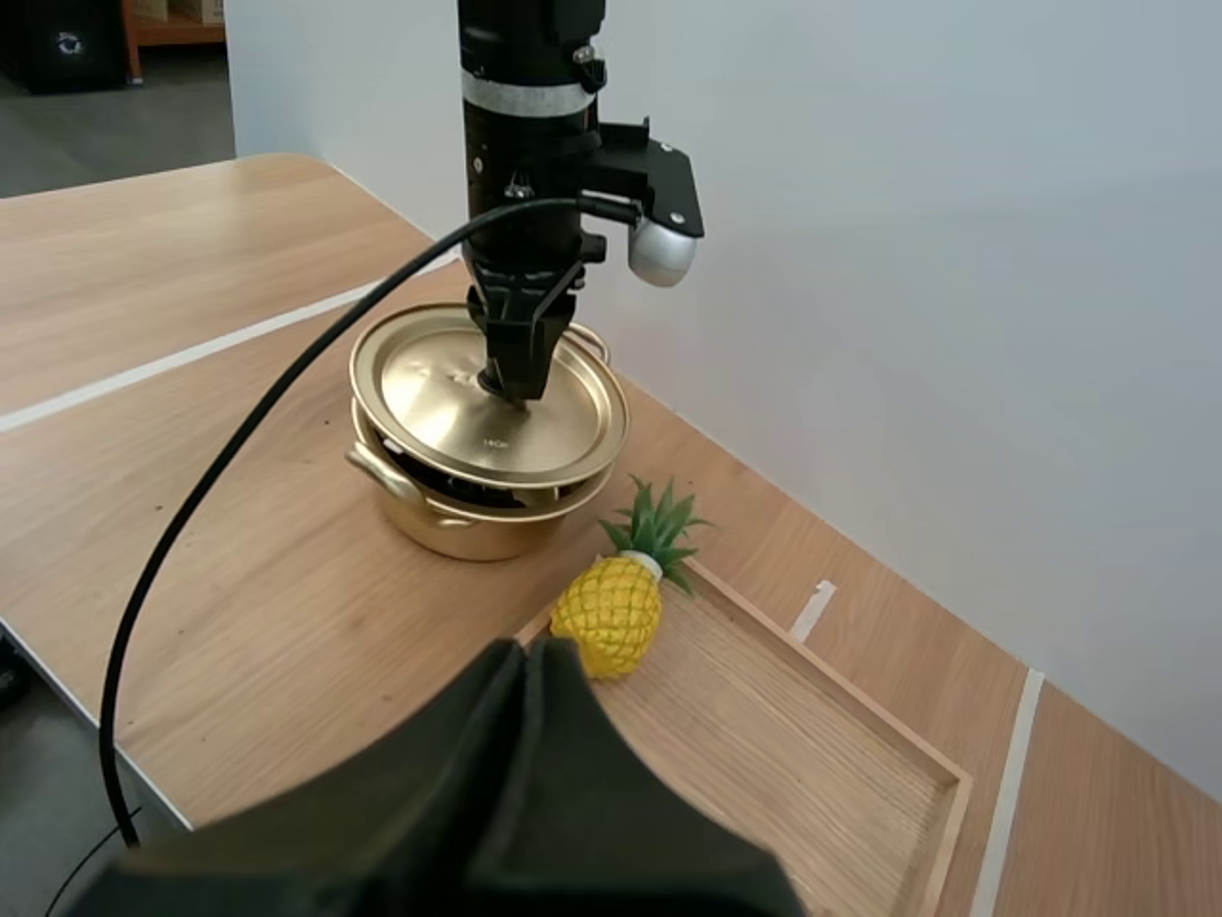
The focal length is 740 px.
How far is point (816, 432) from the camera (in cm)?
57.1
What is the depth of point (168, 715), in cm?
35.4
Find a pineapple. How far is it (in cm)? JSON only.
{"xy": [608, 610], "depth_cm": 39.8}
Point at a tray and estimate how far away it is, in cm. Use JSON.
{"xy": [736, 715], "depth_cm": 44.3}
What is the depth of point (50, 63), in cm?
162.8
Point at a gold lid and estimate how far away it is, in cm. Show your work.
Position in the image: (417, 362)
Endpoints: (352, 362), (624, 436)
Size in pixels = sqrt((624 - 352)**2 + (436 - 362)**2) = 282 px
True size ~ 16.6 cm
Distance from the camera = focal length * true size / size in pixels = 740 * 16.6 / 282 = 43.6 cm
